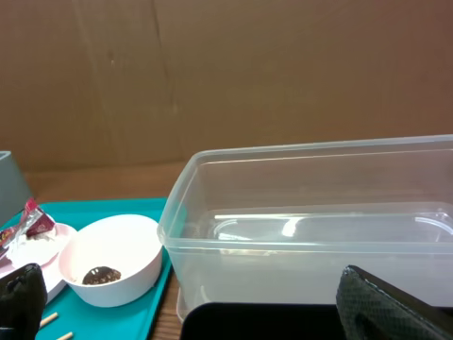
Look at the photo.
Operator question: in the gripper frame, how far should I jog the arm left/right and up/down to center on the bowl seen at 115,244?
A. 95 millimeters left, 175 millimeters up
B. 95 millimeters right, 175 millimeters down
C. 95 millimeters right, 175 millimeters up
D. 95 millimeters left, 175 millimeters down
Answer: D.
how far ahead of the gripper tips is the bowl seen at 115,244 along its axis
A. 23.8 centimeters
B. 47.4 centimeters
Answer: A.
